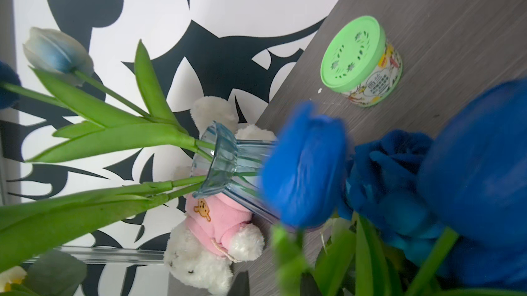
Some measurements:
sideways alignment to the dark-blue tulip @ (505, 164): right 5.7cm
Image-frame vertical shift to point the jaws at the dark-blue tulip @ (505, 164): up
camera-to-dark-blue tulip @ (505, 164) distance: 5.4cm
